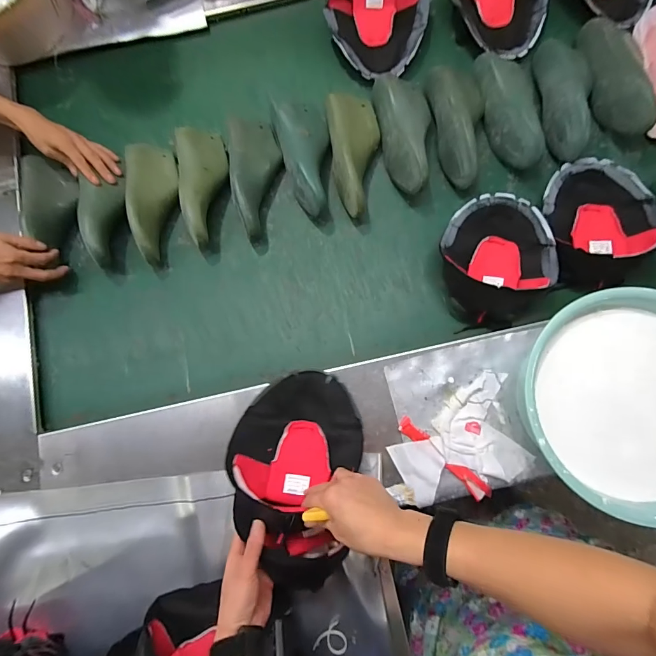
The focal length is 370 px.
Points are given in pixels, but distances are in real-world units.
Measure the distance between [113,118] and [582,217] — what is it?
0.955 m

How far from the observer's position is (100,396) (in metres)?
0.661

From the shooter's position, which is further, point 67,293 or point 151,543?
point 67,293

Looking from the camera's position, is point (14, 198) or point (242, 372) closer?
point (242, 372)

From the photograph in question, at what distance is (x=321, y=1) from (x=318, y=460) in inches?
33.98

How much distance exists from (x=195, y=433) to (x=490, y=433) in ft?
1.627

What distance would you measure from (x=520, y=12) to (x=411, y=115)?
1.133 ft

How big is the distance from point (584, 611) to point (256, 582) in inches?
13.39

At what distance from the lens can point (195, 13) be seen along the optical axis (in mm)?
780

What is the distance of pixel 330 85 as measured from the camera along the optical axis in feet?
2.533

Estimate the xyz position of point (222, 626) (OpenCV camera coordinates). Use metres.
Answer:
(-0.121, 0.342, 0.424)

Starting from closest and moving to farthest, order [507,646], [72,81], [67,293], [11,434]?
[507,646] < [11,434] < [67,293] < [72,81]

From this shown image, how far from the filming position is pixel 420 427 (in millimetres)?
625

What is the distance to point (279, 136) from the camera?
71.7 cm

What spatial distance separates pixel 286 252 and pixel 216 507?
0.466 meters

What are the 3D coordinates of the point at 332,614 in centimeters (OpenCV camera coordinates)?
(0.6, 43.5, 56.3)

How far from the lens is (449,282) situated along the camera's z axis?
64.7cm

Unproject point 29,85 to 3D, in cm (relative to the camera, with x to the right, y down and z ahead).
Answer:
(-63.8, -51.9, 79.2)

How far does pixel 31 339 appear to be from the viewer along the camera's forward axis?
2.232ft

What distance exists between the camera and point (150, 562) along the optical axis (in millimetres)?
571

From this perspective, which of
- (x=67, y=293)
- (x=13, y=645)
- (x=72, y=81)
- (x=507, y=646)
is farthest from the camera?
(x=72, y=81)

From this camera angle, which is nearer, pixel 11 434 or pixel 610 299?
pixel 610 299

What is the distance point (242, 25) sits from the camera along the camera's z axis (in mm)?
788
